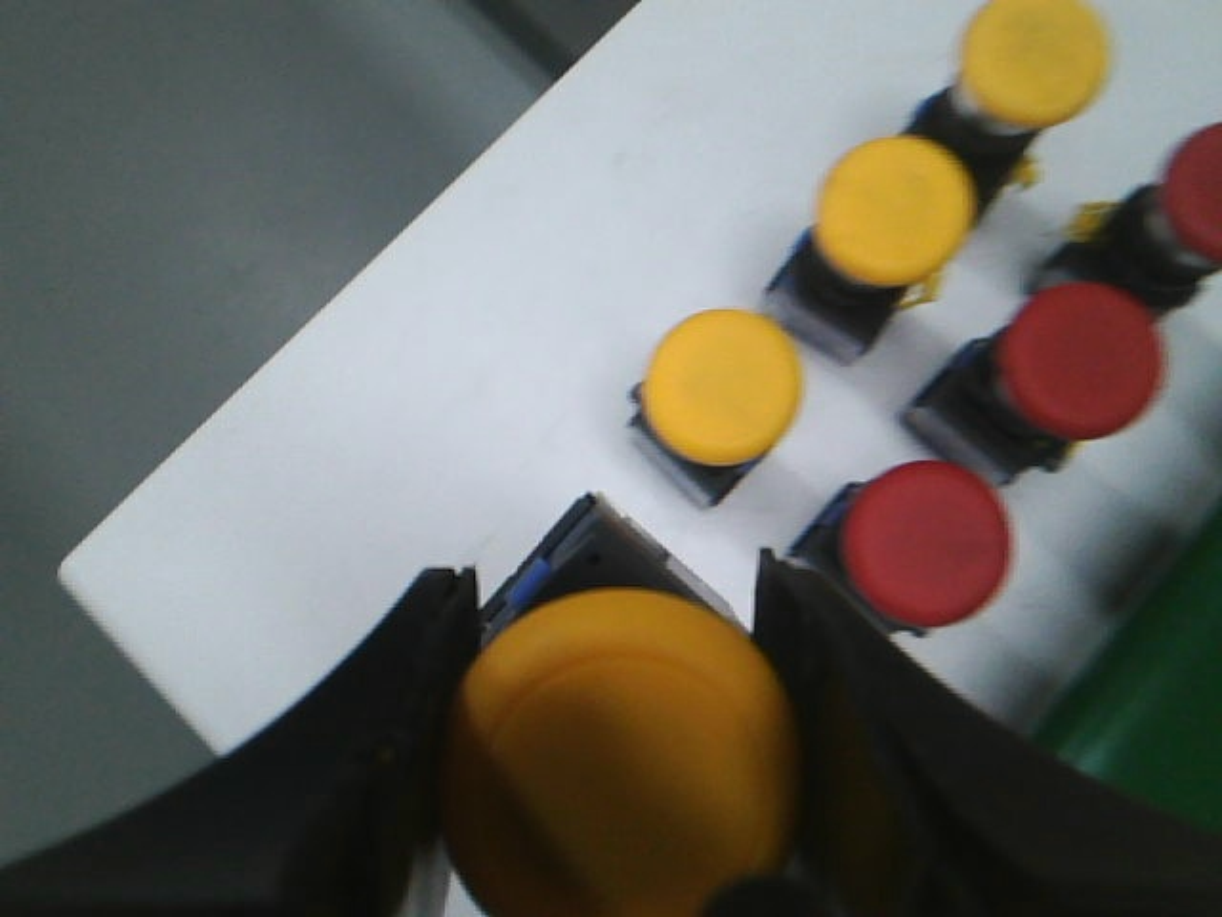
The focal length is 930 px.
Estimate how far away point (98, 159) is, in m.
1.127
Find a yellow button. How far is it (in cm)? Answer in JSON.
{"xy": [1033, 62], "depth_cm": 23.7}
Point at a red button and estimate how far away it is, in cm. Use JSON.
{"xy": [927, 530], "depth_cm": 21.5}
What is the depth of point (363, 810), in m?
0.072
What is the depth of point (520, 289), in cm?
30.8
